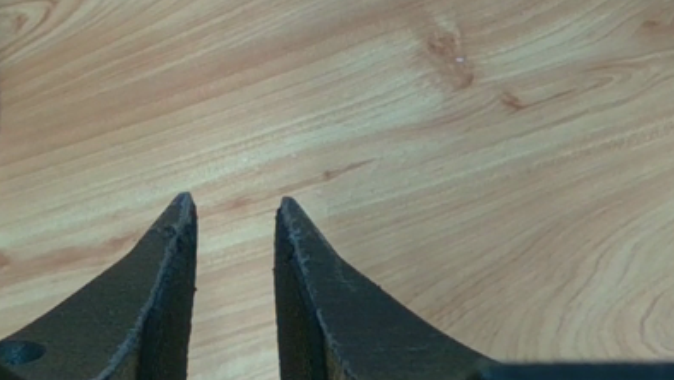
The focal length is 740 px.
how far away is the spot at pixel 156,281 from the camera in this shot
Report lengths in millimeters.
99 mm
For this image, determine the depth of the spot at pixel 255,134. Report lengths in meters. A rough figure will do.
0.31 m
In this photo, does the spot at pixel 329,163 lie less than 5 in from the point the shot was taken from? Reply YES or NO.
NO
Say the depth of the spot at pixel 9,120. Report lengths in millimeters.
324 mm
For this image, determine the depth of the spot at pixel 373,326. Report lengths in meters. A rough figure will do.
0.09 m
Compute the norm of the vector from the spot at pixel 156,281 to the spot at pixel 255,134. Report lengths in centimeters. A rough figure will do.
21 cm
